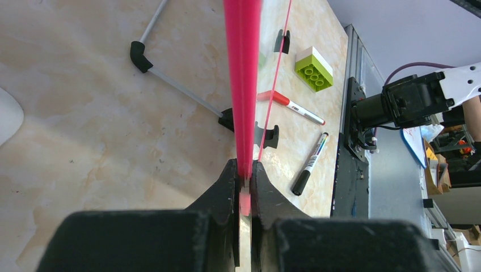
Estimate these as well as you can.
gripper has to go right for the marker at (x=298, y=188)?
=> Yes.
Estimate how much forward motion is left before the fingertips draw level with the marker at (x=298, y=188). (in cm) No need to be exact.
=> 7 centimetres.
